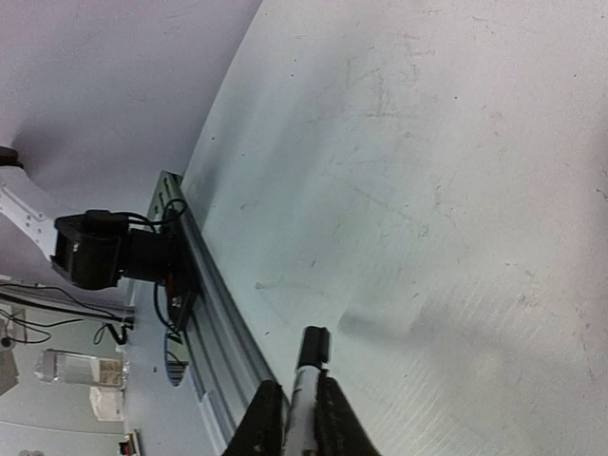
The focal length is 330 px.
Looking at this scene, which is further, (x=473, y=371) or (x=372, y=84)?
(x=372, y=84)

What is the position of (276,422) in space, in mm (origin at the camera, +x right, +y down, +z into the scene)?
(-5, 50, 76)

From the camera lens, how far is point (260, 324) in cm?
24.1

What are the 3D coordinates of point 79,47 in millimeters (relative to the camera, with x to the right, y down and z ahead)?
(-335, -283, 374)

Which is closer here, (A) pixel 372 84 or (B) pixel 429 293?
(B) pixel 429 293

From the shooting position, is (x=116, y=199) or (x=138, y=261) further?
(x=116, y=199)

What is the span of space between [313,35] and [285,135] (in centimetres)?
10.8

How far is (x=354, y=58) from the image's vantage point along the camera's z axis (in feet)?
0.713

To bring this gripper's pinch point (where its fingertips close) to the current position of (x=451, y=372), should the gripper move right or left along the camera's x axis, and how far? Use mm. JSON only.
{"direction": "right", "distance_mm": 62}

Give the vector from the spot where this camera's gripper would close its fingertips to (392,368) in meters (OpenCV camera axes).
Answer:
(0.043, 0.014, 0.048)

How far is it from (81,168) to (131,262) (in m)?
0.249

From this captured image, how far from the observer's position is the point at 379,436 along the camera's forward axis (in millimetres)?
135

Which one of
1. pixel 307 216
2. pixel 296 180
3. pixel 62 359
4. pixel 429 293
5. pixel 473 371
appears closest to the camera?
pixel 473 371

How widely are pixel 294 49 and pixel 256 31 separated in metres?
0.160

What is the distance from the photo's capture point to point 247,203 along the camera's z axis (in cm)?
30.3

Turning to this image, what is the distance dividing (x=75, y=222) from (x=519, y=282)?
1.266 feet

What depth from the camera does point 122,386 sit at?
0.606m

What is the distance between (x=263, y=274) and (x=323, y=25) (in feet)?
0.766

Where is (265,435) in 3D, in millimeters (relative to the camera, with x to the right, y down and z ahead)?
(-7, 46, 64)

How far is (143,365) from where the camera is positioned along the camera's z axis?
0.496 meters

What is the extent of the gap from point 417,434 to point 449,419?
18 millimetres

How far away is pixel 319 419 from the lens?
0.072m

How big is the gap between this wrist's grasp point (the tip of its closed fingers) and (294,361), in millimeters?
112

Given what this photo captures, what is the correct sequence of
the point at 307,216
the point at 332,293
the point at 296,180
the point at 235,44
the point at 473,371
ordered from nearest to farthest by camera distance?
the point at 473,371, the point at 332,293, the point at 307,216, the point at 296,180, the point at 235,44

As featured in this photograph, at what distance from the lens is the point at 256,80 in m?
0.361

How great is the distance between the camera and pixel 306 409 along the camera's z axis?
0.251 feet

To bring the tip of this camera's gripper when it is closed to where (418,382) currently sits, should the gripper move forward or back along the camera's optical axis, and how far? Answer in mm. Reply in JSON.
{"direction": "forward", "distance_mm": 35}
